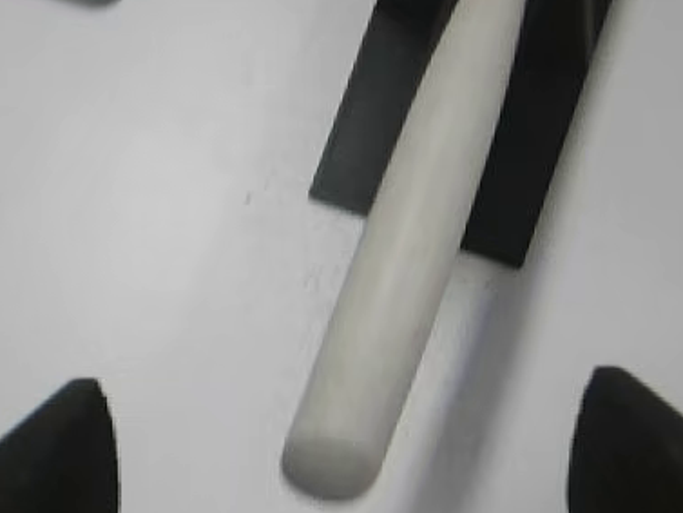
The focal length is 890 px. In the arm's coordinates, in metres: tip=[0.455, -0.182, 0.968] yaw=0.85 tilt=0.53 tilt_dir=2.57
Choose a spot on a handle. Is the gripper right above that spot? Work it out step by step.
Handle: at (412, 238)
Spot straight below the gripper: (362, 421)
Error right in the picture ≈ 0.008 m
Error up in the picture ≈ 0.033 m
Picture right, in the arm's axes = (cos(yaw), sin(yaw)) = (cos(0.85), sin(0.85)) = (0.660, 0.751)
Picture up, in the arm's axes = (-sin(yaw), cos(yaw)) = (-0.751, 0.660)
Move = error right * picture right + error up * picture up = 0.008 * (0.660, 0.751) + 0.033 * (-0.751, 0.660) = (-0.020, 0.028) m
Goal = tip + move = (0.455, -0.182) + (-0.020, 0.028) = (0.435, -0.154) m
Length of the move = sqrt((-0.020)^2 + 0.028^2) = 0.034 m
Lined up (within 0.02 m)? 0.034 >= 0.02, so no
